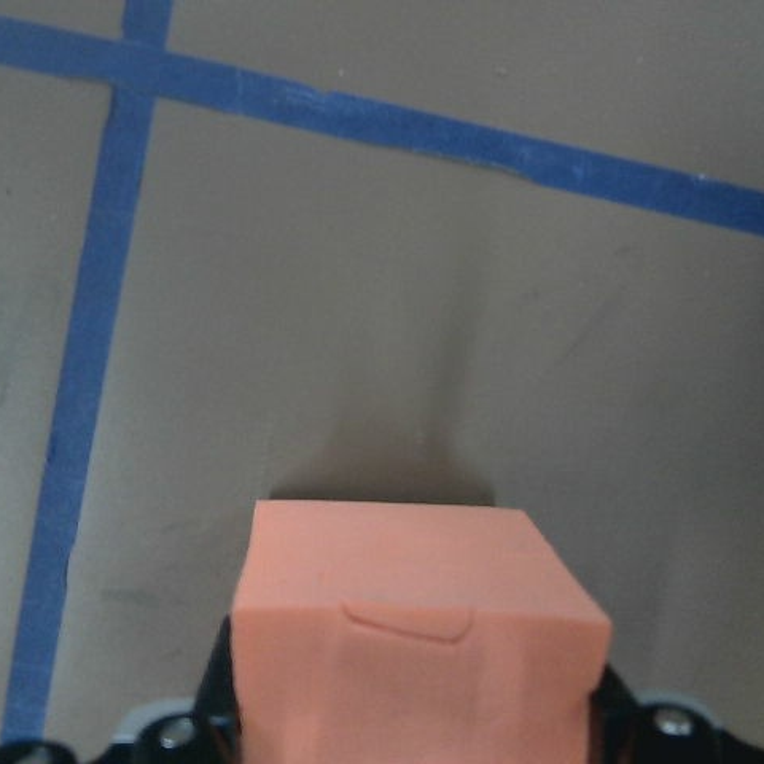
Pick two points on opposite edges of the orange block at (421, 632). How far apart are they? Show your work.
Physical size ≈ 6.1 cm
Edge pixels: (233, 632), (608, 632)
Size in pixels = 608 - 233 = 375 px
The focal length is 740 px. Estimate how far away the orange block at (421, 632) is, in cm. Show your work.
Depth = focal length · physical size / size in pixels = 740 · 6.1 / 375 = 12.0 cm
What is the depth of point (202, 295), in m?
0.169
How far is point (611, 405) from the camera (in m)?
0.176
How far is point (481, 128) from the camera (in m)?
0.167
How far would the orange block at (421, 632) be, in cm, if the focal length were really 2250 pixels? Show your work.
Depth = focal length · physical size / size in pixels = 2250 · 6.1 / 375 = 36.6 cm
